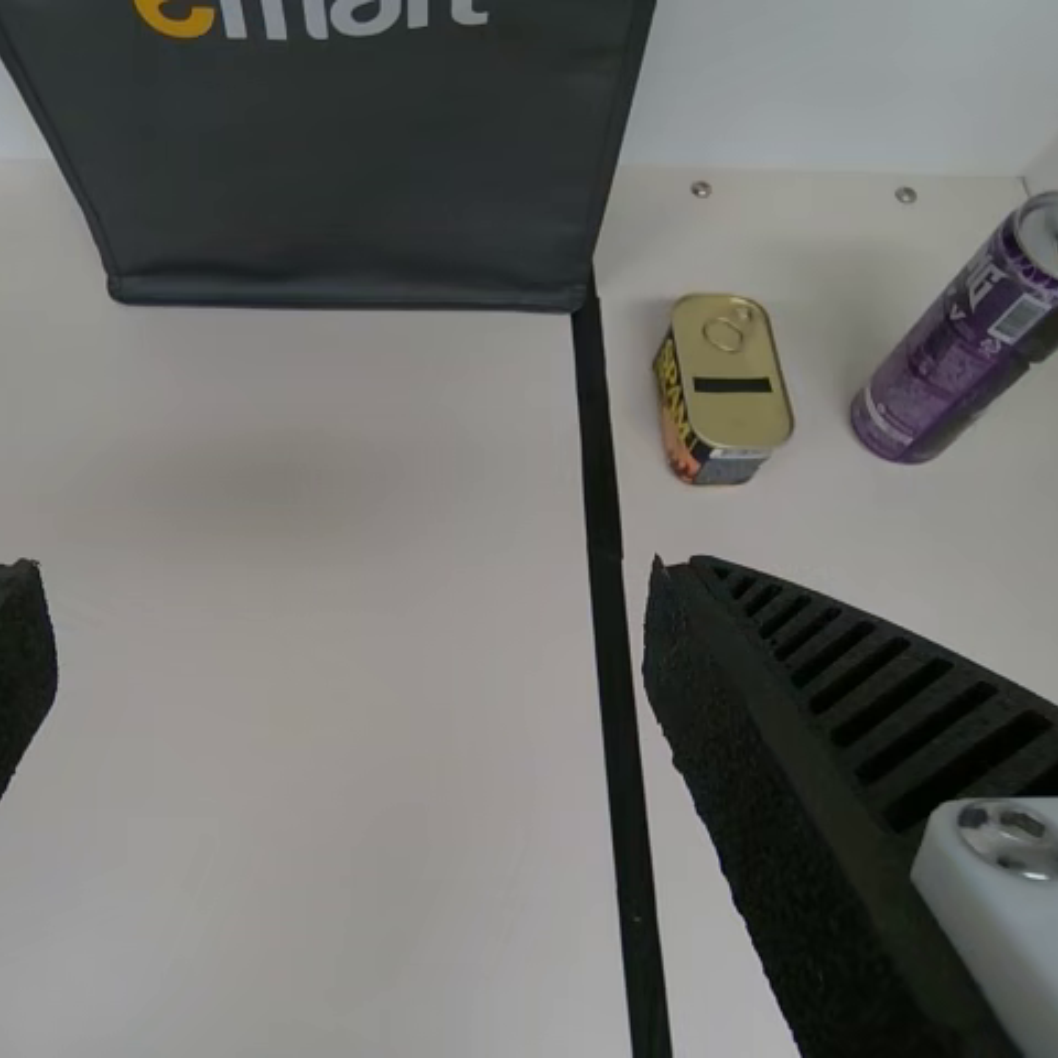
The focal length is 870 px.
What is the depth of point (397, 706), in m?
0.436
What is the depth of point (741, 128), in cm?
56.7
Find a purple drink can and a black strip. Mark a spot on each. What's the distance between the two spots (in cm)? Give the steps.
Purple drink can: at (1039, 281), depth ≈ 36.8 cm
Black strip: at (594, 397), depth ≈ 51.5 cm
Gap across the image ≈ 16.4 cm
Depth gap = 51.5 - 36.8 = 14.7 cm
Total distance = √(gap across the image² + depth gap²) = √(16.4² + 14.7²) = 22.0 cm
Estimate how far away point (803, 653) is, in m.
0.090
